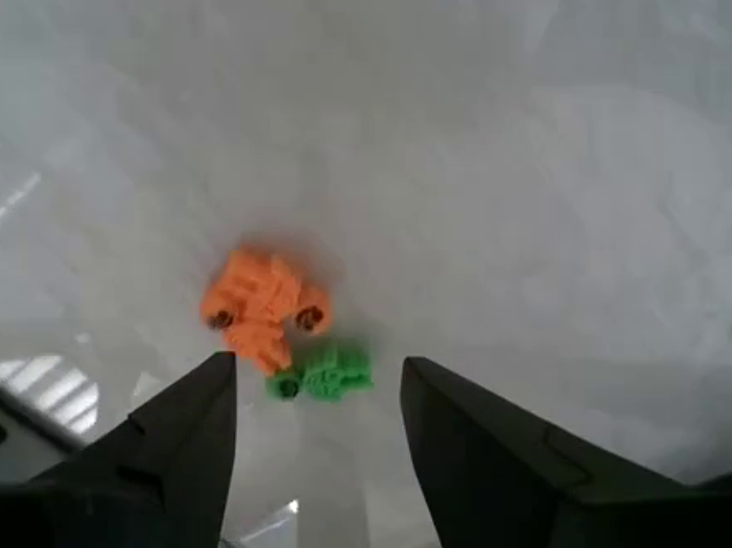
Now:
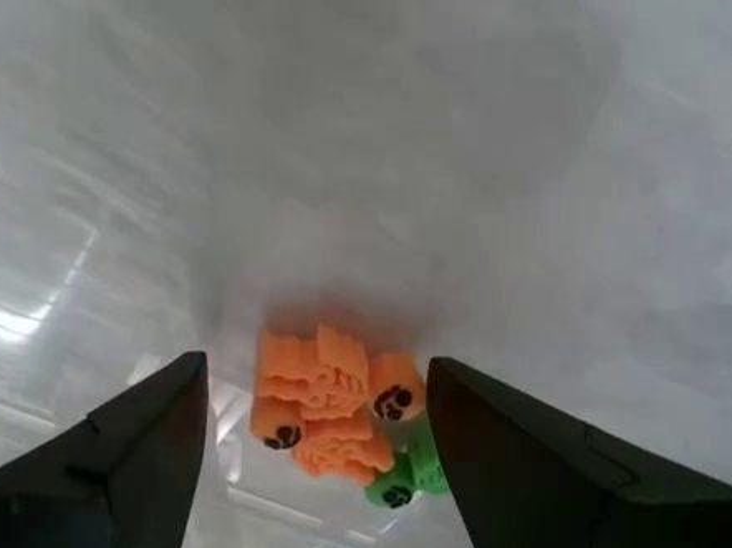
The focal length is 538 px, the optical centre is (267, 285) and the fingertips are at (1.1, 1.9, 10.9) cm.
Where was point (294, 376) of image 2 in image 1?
[250, 281]
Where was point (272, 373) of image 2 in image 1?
[235, 275]
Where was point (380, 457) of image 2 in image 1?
[283, 355]
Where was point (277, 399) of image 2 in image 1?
[230, 294]
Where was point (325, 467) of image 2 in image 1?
[243, 352]
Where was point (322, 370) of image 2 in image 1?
[269, 283]
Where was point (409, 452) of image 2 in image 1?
[306, 358]
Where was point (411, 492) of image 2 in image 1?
[298, 387]
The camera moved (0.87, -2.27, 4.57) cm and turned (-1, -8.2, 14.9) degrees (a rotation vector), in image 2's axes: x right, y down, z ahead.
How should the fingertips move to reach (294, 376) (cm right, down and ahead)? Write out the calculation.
In image 1: (250, 281)
Lens distortion: small
Corrected for the turn = (250, 281) rotated by (1, 8.2, -14.9) degrees = (325, 266)
Parallax in y = 266 - 376 = -110 px
Pixels from centre = 266 - 285 = -19 px
Depth = (focal length * move down - pixels from centre * move ahead) / parallax = (538 * (-2.27) - (-19) * 4.57) / (-110) = (-1221.26 - (-86.83)) / (-110) = -1134.43 / (-110) = 10.3 cm
Right of the camera = (x - centre x) * depth / focal length = (294 - 267) * 10.3 / 538 = 0.5 cm
Down from the camera = (y - centre y) * depth / focal length = (376 - 285) * 10.3 / 538 = 1.7 cm
From the fingertips = (right, down, depth) - fingertips = (0.5, 1.7, 10.3) - (1.1, 1.9, 10.9) = (-0.6, -0.2, -0.6) cm
Between the fingers? yes
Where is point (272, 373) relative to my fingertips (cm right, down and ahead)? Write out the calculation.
In image 1: (235, 275)
Lens distortion: small
Corrected for the turn = (235, 275) rotated by (1, 8.2, -14.9) degrees = (309, 264)
Parallax in y = 264 - 373 = -109 px
Pixels from centre = 264 - 285 = -21 px
Depth = (focal length * move down - pixels from centre * move ahead) / parallax = (538 * (-2.27) - (-21) * 4.57) / (-109) = (-1221.26 - (-95.97)) / (-109) = -1125.29 / (-109) = 10.3 cm
Right of the camera = (x - centre x) * depth / focal length = (272 - 267) * 10.3 / 538 = 0.1 cm
Down from the camera = (y - centre y) * depth / focal length = (373 - 285) * 10.3 / 538 = 1.7 cm
From the fingertips = (right, down, depth) - fingertips = (0.1, 1.7, 10.3) - (1.1, 1.9, 10.9) = (-1.0, -0.2, -0.6) cm
Between the fingers? yes
